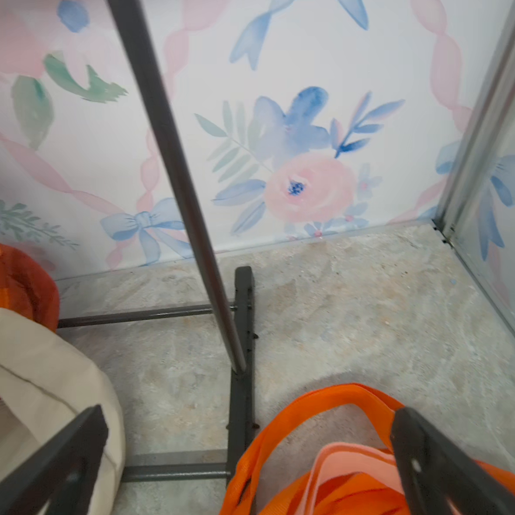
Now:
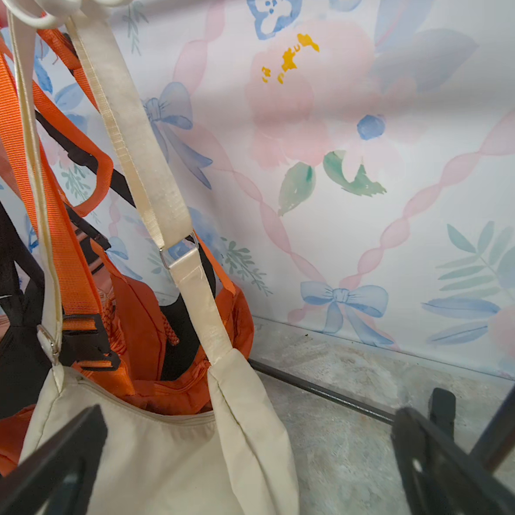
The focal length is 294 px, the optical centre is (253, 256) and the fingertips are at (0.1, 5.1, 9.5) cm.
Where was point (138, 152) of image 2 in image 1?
out of view
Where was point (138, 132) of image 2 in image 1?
out of view
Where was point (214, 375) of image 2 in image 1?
out of view
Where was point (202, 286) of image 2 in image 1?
out of view
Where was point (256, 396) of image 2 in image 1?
[42, 344]
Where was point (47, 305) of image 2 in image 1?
out of view
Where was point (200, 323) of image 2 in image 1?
out of view
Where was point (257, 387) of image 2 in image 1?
[42, 335]
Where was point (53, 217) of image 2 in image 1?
out of view
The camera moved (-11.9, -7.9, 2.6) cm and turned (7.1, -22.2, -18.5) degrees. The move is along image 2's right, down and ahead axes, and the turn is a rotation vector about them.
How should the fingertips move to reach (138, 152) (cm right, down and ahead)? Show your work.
In image 1: out of view, so can't triangulate
Depth ≈ 21.0 cm
Right of the camera ≈ -8.2 cm
Down from the camera ≈ -7.0 cm
Offset = (right, down, depth) - fingertips = (-8.2, -7.0, 21.0) - (0.1, 5.1, 9.5) = (-8.3, -12.1, 11.5) cm
Is that point where the fingertips would close? no
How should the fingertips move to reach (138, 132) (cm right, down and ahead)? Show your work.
In image 1: out of view, so can't triangulate
Depth ≈ 20.8 cm
Right of the camera ≈ -8.2 cm
Down from the camera ≈ -8.2 cm
Offset = (right, down, depth) - fingertips = (-8.2, -8.2, 20.8) - (0.1, 5.1, 9.5) = (-8.3, -13.3, 11.3) cm
Is that point where the fingertips would close? no
